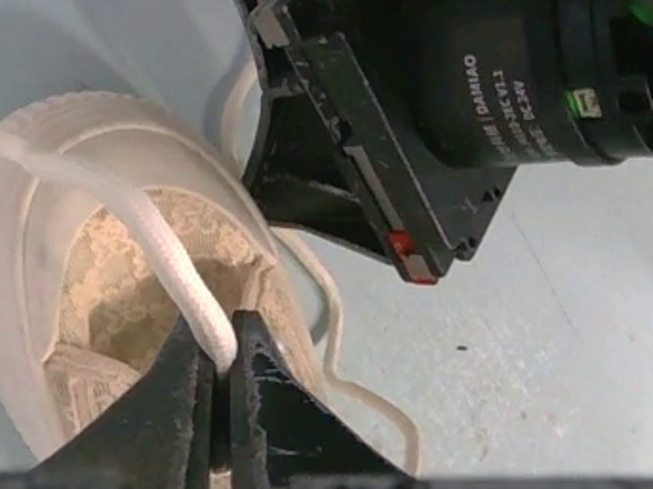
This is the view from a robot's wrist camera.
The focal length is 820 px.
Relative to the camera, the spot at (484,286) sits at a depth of 36.7 cm.
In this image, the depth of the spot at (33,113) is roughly 22.6 cm.
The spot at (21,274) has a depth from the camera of 21.1 cm.
